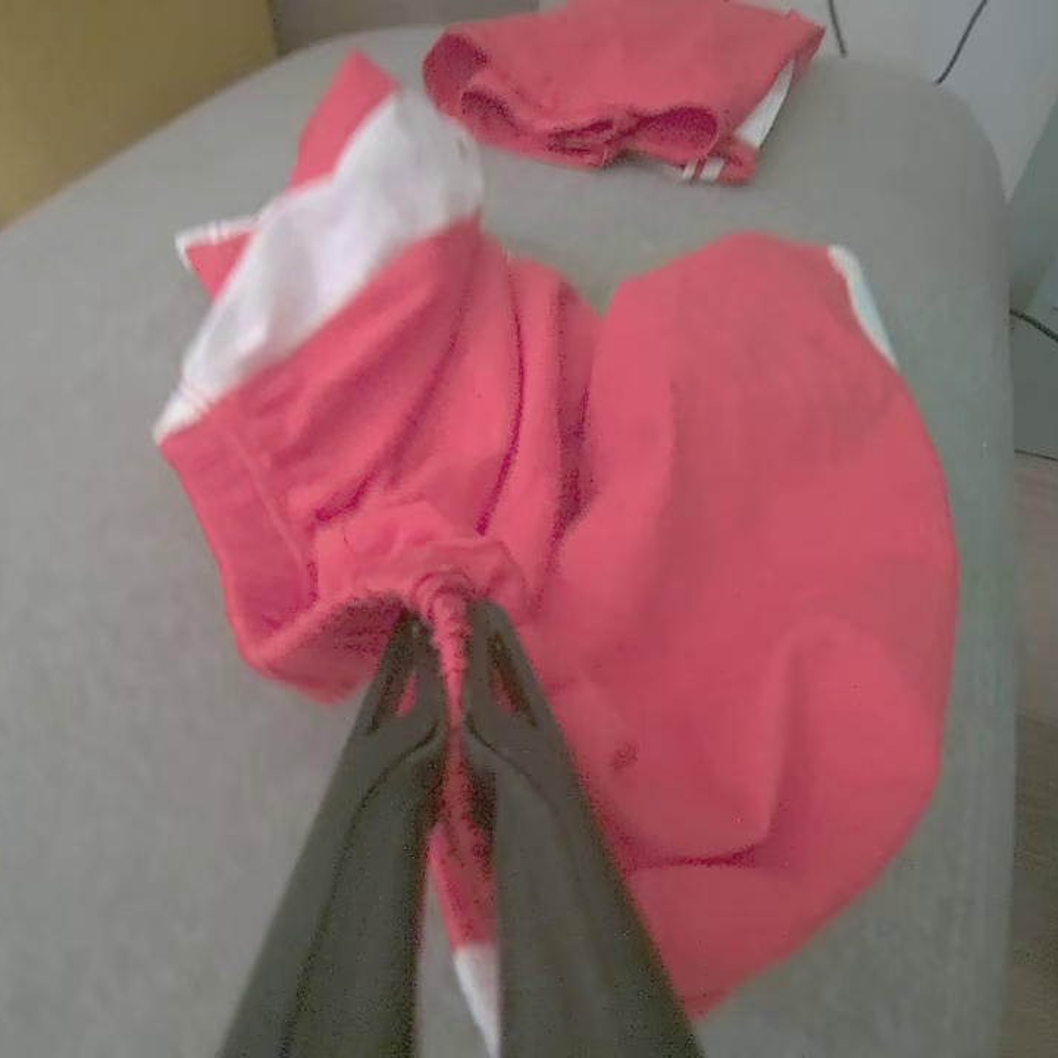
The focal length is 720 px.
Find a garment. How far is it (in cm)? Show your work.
Pixel: (584, 83)
Edges: (426, 56), (785, 99)
Span in the image = sqrt((785 - 426)^2 + (99 - 56)^2) = 362 px
Actual span ≈ 18.4 cm
Depth = focal length * actual span / span in the image = 720 * 18.4 / 362 = 36.6 cm
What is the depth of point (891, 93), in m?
0.415
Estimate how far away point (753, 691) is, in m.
0.138
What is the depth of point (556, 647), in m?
0.139
